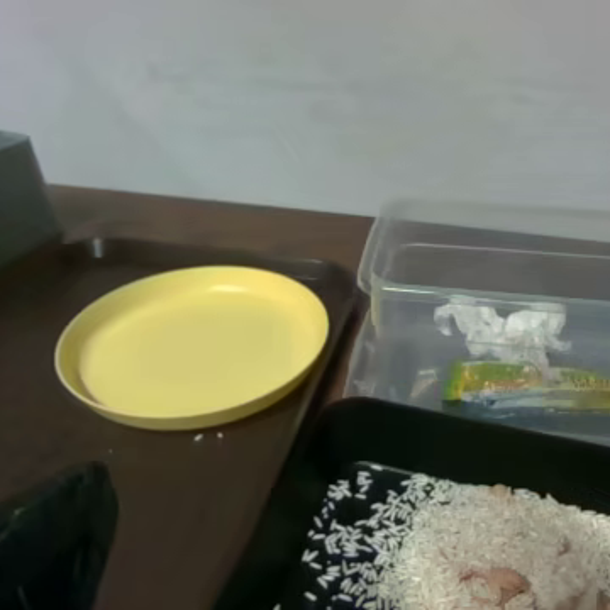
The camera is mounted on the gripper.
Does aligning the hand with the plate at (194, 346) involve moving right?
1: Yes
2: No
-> 2
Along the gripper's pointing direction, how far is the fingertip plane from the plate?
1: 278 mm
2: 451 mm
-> 1
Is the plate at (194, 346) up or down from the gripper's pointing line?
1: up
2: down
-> 2
